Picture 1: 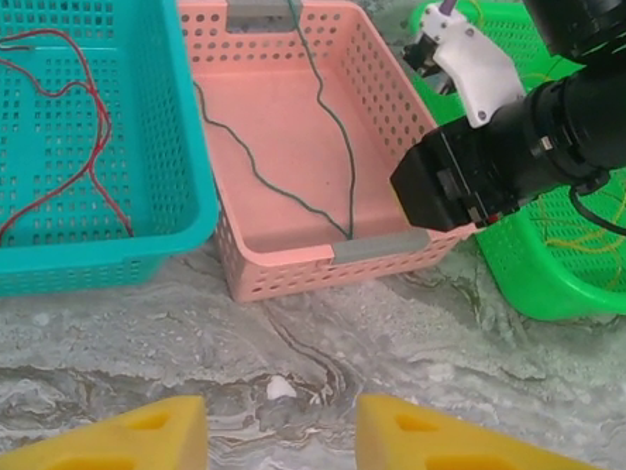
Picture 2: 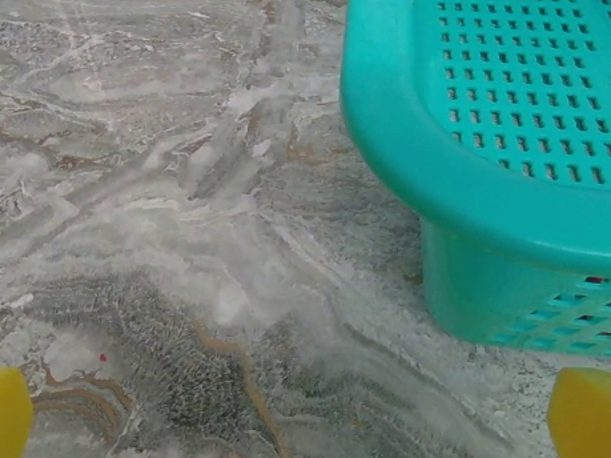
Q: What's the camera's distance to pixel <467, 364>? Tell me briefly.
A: Maybe 6.7 in.
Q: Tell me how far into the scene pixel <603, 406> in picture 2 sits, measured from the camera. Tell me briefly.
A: It's roughly 3.2 in from the lens.
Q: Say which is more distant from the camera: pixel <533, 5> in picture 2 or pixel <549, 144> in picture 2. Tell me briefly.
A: Pixel <533, 5> in picture 2, by depth.
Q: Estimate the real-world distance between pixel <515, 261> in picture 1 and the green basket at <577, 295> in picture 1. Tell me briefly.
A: Looks like 2.6 in.
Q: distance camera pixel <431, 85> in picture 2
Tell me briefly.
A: It's 9.6 in away.
